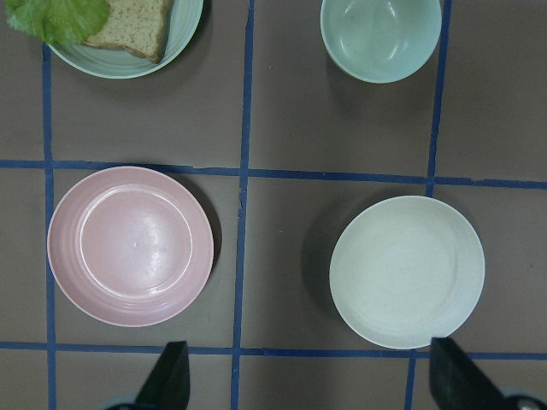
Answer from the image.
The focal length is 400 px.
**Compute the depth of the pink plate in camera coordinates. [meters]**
0.507

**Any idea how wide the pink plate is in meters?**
0.202

